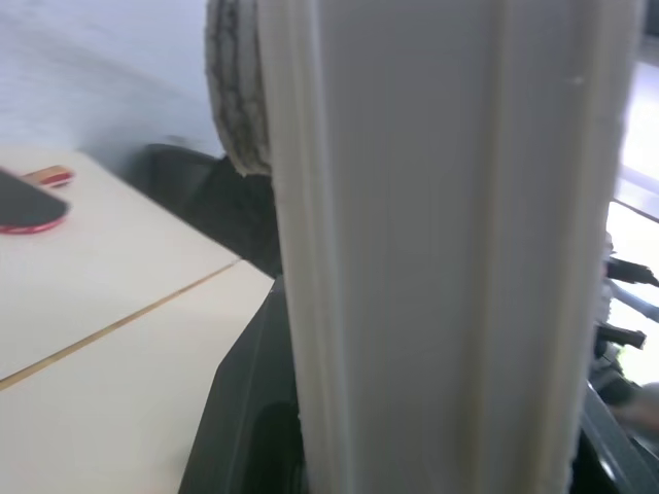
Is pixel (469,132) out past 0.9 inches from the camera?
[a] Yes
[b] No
[a]
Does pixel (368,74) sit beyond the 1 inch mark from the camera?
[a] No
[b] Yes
[b]
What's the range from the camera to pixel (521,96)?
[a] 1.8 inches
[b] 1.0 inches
[a]
